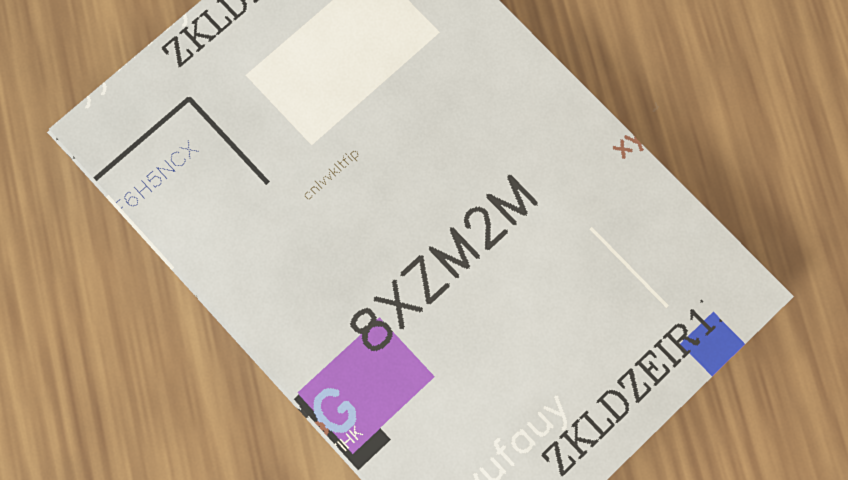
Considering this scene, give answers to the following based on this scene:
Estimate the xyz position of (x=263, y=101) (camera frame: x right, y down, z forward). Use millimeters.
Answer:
(-46, -40, 339)

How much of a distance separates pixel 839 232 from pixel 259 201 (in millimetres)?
171

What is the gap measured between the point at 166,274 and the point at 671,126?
0.157 metres

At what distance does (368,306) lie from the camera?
1.078 feet

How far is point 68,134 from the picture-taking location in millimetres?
337

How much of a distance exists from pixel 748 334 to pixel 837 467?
4.8 centimetres

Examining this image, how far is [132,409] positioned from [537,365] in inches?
4.57

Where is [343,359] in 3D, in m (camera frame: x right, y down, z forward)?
(-0.022, 0.033, 0.326)

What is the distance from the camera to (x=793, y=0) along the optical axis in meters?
0.364

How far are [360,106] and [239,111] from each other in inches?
1.37

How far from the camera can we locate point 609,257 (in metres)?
0.332

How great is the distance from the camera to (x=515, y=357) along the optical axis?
12.85 inches

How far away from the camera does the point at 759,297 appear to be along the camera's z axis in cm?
33.0

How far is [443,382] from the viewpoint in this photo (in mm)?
325

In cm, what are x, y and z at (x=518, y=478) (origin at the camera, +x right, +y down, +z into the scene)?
(2.6, 6.5, 32.0)

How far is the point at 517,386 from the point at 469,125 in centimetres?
7.6

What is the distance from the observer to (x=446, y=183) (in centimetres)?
33.6

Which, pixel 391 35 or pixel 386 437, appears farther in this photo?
pixel 391 35

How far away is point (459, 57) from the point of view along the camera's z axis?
1.125 feet
